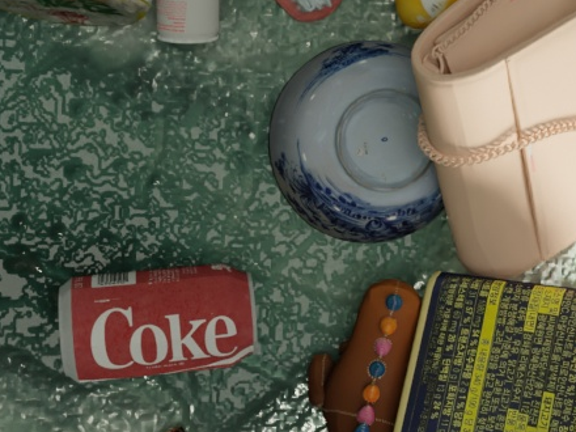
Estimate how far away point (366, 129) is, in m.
0.620
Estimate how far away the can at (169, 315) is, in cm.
61.9
